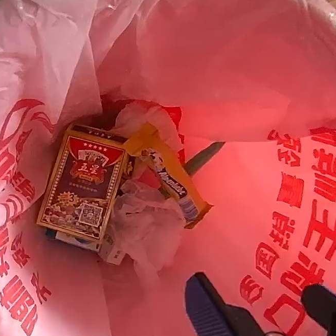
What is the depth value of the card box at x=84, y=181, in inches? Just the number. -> 10.4
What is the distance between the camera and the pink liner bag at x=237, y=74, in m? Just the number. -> 0.187
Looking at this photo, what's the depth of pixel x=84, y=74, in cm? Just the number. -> 15.3
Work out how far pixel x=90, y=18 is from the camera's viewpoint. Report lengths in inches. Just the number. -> 3.9
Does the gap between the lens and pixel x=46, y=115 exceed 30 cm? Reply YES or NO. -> NO
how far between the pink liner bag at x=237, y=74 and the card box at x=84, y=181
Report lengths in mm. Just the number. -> 157
